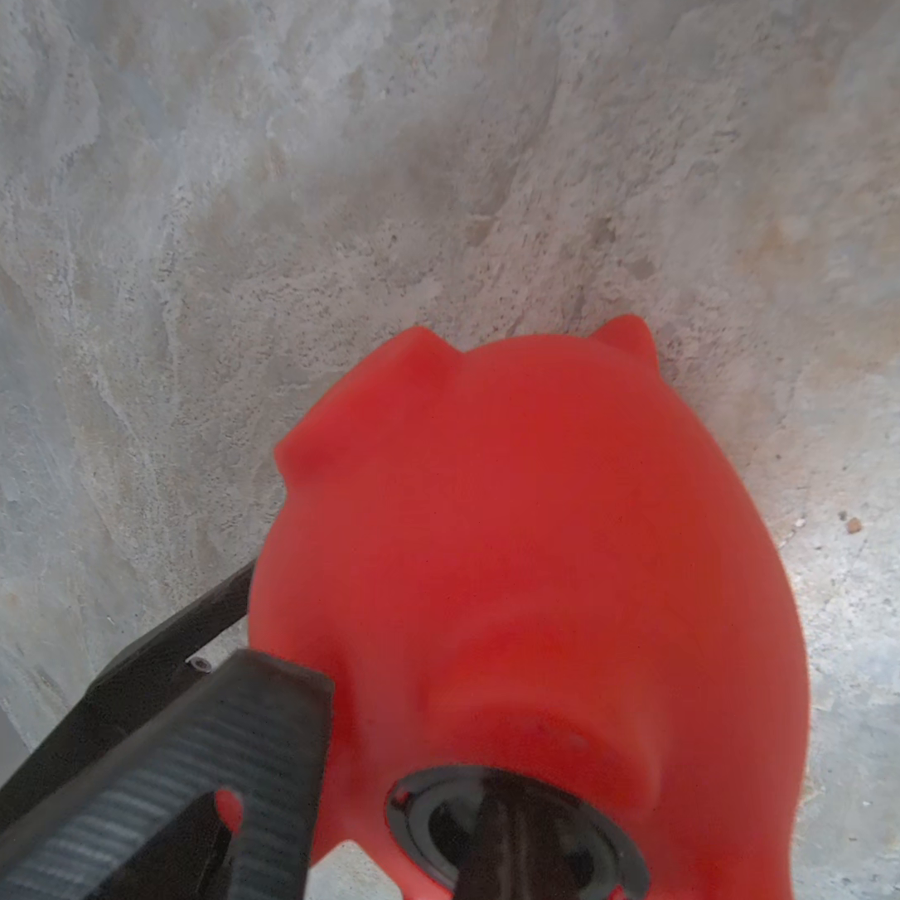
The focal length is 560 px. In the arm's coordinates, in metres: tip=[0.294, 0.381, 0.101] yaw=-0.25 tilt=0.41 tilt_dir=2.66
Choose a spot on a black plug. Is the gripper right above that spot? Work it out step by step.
Black plug: pixel (421, 817)
Spot straight below the gripper: (628, 567)
Gap right in the image ≈ -0.013 m
Gap up in the image ≈ 0.003 m
Image right, in the arm's axes = (cos(yaw), sin(yaw)) = (cos(-0.25), sin(-0.25)) = (0.969, -0.247)
Image up, in the arm's axes = (-sin(yaw), cos(yaw)) = (0.247, 0.969)
Move = gap right × image right + gap up × image up = -0.013 × (0.969, -0.247) + 0.003 × (0.247, 0.969) = (-0.012, 0.006) m
New position = tip + move = (0.294, 0.381) + (-0.012, 0.006) = (0.282, 0.387) m
Distance to move = √((-0.012)² + 0.006²) = 0.013 m
Lined up (within 0.02 m)? 0.013 < 0.02, so yes
